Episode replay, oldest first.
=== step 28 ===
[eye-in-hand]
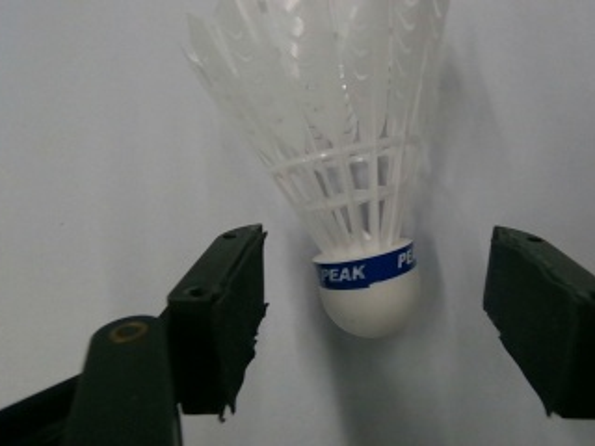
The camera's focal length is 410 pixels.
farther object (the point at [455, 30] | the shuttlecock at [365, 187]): The point at [455, 30].
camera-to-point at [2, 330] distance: 14.7 centimetres.
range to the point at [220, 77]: 9.7 centimetres.
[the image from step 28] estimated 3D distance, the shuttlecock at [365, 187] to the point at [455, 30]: 7.2 centimetres.
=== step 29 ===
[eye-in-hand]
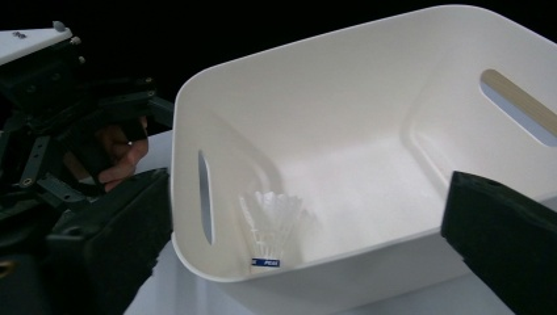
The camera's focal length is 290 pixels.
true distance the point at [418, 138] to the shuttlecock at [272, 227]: 20.1 centimetres.
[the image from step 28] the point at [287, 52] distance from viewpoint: 9.1 centimetres.
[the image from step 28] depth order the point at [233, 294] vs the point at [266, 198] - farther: The point at [266, 198].
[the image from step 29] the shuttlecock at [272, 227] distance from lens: 29.0 centimetres.
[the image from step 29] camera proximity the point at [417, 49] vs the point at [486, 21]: The point at [486, 21].
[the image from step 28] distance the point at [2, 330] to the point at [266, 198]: 10.2 centimetres.
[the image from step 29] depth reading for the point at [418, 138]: 33.7 centimetres.
